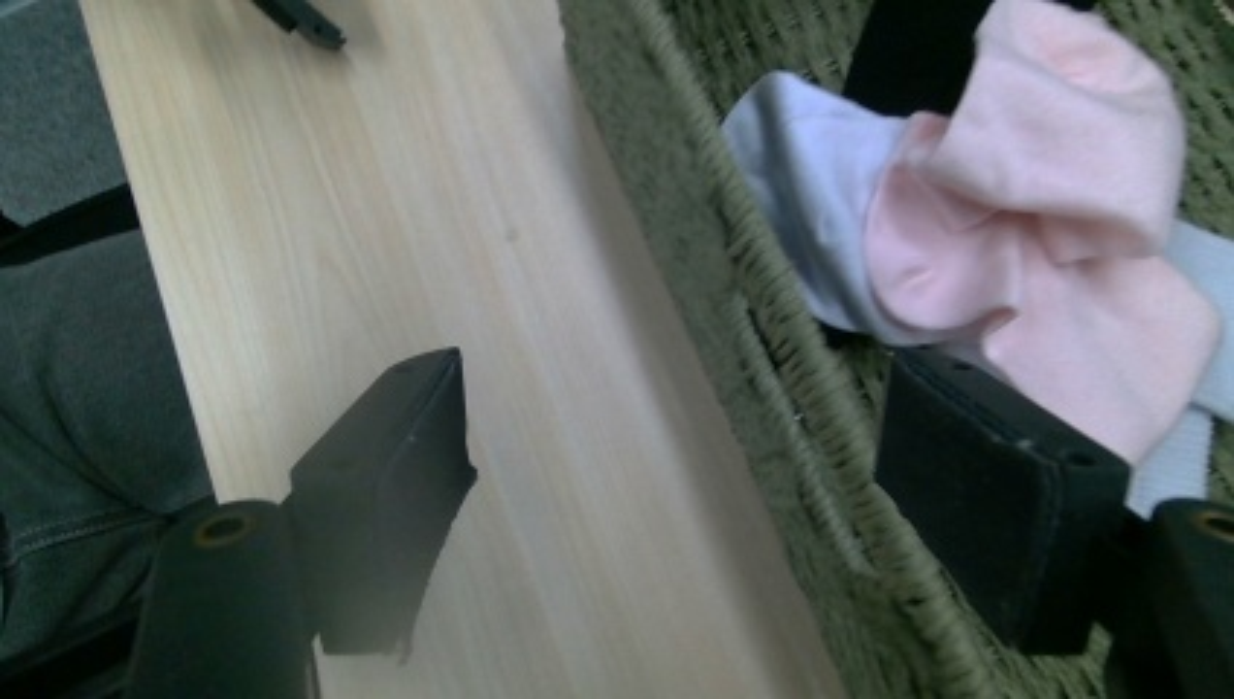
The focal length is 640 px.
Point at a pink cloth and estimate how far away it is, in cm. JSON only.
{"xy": [1022, 214], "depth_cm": 20.5}
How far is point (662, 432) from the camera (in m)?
0.25
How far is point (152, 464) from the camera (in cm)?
35.9
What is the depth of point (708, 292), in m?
0.19
